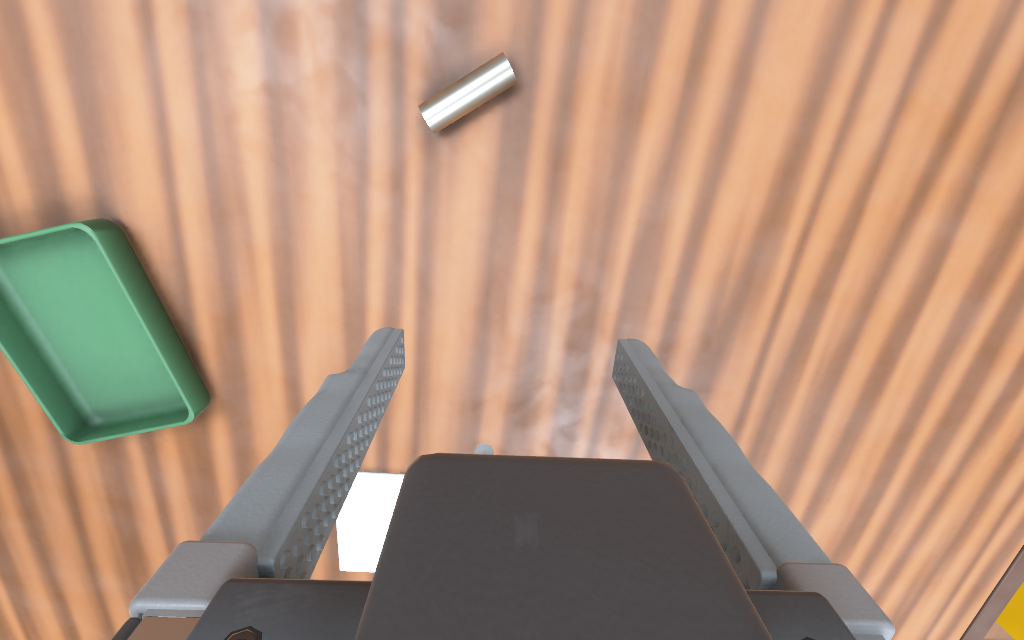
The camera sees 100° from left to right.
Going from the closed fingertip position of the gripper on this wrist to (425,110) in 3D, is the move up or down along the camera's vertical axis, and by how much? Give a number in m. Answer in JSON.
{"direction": "up", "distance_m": 0.119}

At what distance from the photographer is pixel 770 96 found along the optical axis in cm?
23.5

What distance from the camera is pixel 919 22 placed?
0.737 feet

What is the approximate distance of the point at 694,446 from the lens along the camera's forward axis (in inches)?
4.16

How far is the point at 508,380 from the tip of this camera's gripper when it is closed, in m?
0.13

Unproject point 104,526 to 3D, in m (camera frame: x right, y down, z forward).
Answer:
(-0.312, 0.158, 0.332)

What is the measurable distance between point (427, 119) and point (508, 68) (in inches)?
1.87

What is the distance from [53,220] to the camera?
0.25 meters

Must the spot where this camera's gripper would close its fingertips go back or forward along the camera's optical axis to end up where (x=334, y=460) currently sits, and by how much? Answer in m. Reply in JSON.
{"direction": "back", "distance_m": 0.072}

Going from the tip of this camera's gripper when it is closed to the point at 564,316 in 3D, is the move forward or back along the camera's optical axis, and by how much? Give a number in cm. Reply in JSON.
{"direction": "forward", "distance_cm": 11.0}

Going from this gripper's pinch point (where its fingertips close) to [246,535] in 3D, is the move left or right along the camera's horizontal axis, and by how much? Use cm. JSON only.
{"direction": "left", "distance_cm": 4.5}

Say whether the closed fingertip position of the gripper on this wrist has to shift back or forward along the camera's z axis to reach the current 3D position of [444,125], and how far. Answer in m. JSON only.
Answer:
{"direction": "forward", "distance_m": 0.059}

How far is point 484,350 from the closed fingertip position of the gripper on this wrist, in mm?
119

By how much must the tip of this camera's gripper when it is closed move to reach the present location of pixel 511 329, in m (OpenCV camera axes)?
(0.000, -0.007, 0.113)

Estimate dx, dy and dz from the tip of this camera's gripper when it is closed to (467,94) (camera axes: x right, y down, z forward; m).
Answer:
(-0.022, -0.126, 0.050)

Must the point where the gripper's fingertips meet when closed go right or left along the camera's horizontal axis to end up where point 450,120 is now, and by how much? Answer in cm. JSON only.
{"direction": "left", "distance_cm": 3.1}

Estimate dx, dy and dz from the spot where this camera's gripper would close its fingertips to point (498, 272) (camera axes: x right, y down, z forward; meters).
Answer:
(-0.008, -0.042, 0.099)

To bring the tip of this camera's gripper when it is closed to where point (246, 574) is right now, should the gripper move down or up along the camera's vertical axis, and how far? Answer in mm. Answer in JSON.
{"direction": "down", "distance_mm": 27}

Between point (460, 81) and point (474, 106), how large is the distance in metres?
0.01

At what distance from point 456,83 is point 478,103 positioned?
0.01 m
